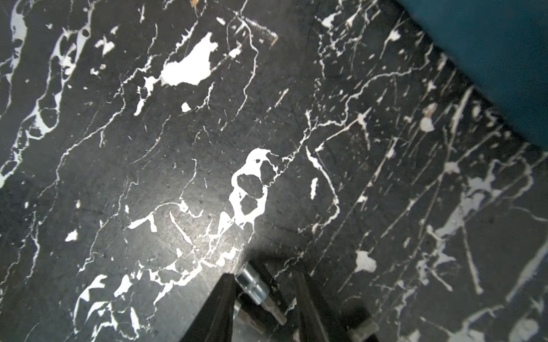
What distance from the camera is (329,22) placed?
11.2 cm

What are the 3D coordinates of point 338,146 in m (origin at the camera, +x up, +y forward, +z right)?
(0.014, 0.106, 0.040)

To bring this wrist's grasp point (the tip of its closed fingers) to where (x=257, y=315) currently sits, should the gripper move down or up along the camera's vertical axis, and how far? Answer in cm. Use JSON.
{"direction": "down", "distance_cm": 2.2}

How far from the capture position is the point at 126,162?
12.5 centimetres

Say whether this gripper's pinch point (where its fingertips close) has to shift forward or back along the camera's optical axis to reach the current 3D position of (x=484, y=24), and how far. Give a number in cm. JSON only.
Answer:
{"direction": "back", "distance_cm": 2.2}

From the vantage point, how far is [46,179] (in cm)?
13.3

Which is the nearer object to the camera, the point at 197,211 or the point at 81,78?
the point at 197,211

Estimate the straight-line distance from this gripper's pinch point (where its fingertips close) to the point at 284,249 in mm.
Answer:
18

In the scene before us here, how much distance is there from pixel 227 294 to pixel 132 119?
0.386 feet

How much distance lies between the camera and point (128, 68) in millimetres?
130

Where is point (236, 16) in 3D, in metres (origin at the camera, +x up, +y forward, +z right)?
(0.092, 0.121, -0.018)

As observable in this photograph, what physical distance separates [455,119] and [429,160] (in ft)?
0.077

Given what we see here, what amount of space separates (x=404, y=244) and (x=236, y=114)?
113 millimetres

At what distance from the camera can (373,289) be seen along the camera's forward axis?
3.84 inches

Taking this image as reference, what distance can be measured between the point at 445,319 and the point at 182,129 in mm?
169

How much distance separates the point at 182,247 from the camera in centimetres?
11.5

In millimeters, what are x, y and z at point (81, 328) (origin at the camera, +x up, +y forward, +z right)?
(-92, 121, -117)

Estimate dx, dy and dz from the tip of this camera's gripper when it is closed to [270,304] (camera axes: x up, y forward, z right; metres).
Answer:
(-0.013, 0.004, 0.002)

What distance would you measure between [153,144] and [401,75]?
15.0 cm

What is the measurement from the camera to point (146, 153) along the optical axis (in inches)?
4.84

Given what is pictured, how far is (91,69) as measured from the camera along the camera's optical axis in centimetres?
13.5

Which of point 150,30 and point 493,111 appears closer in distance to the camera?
point 493,111

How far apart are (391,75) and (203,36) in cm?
11.5

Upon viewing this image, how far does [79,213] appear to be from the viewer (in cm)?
12.7
